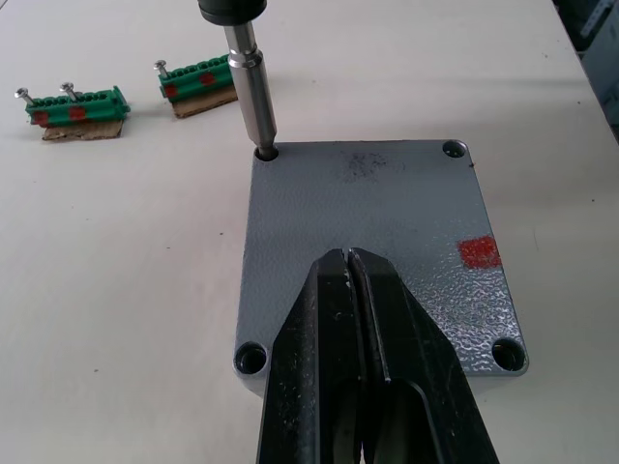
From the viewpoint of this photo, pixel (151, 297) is 162mm away.
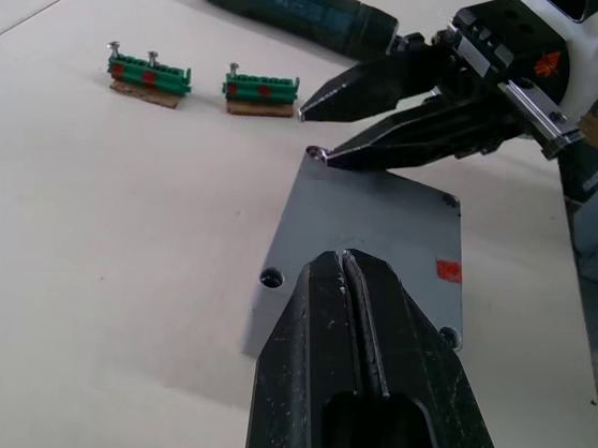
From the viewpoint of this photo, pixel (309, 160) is 177mm away.
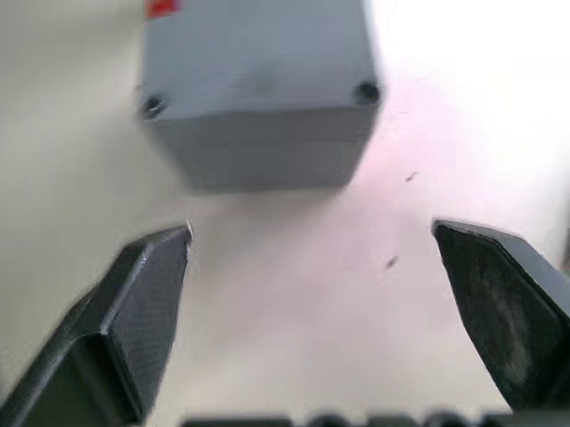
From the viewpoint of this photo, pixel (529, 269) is 66mm away.
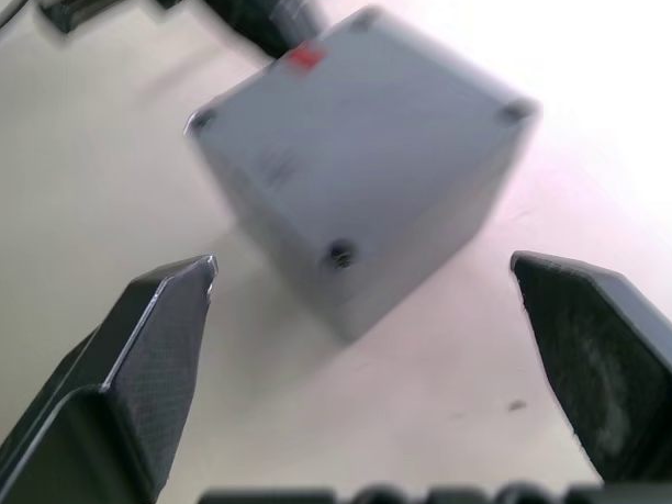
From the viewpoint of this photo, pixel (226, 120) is 135mm away.
